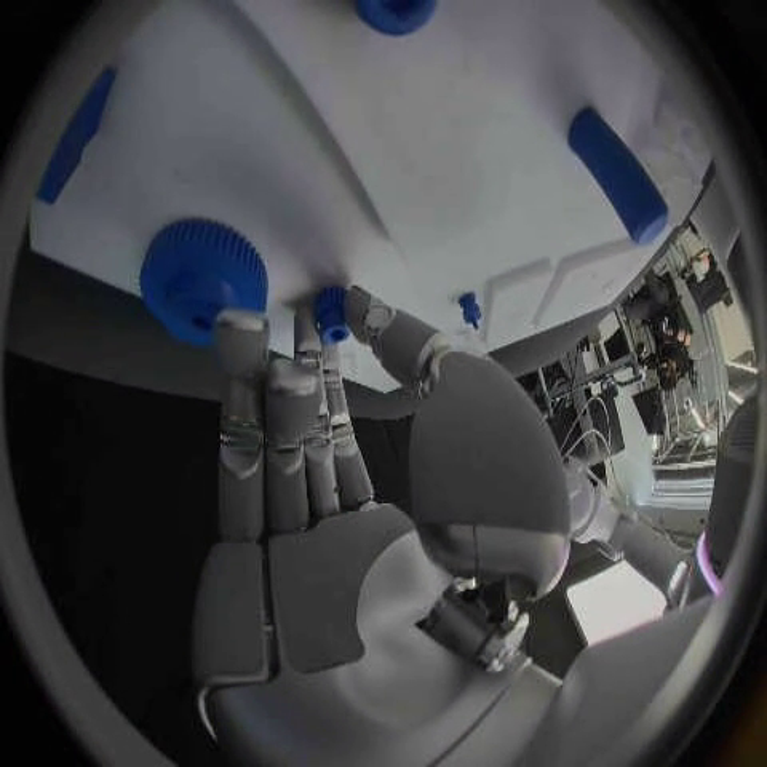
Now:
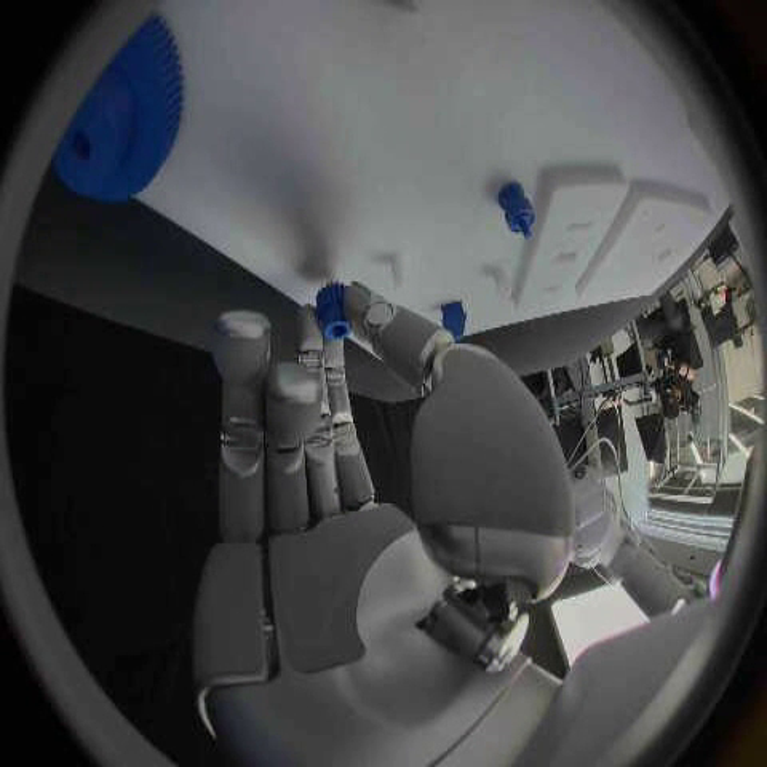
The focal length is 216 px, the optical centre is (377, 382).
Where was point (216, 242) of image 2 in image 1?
[271, 343]
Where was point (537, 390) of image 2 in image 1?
[530, 387]
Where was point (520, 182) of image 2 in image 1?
[470, 289]
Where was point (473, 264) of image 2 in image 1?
[445, 330]
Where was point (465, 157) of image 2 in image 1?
[432, 288]
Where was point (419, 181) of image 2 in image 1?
[404, 304]
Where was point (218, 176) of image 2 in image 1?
[279, 314]
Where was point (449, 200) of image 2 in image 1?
[424, 307]
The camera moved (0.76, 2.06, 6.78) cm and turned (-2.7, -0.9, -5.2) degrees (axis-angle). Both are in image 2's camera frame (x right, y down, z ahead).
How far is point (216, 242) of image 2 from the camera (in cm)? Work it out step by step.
In image 1: (271, 343)
Lens distortion: too large to triangulate
Estimated depth ~ 8.5 cm
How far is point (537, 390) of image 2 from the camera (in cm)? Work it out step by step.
In image 1: (530, 387)
Lens distortion: too large to triangulate
Estimated depth ~ 117.1 cm
